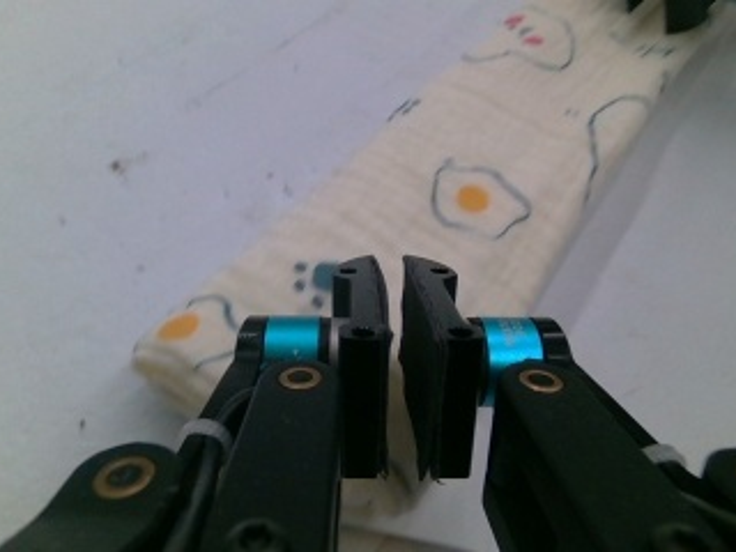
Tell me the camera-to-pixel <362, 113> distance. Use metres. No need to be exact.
0.20
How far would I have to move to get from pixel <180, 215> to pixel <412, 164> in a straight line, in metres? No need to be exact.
0.08
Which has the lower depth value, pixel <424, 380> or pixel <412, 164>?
pixel <424, 380>
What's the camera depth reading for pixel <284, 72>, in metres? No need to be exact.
0.21
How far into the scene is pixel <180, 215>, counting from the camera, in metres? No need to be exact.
0.16
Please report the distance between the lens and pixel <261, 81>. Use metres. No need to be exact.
0.20
